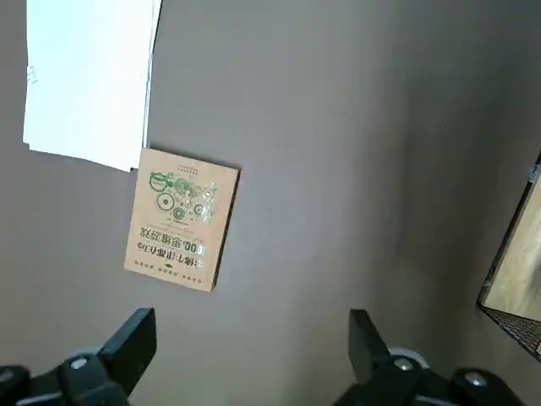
Checking alignment with the tan book @ (183, 202): does the arm go left or right? Answer: Left
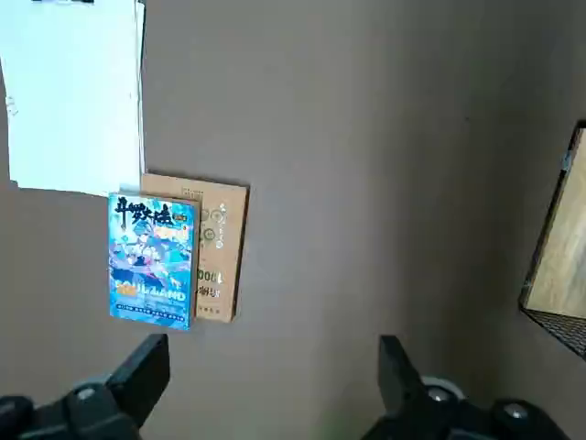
Checking alignment with the tan book @ (222, 201): does the arm go left or right? Answer: Left
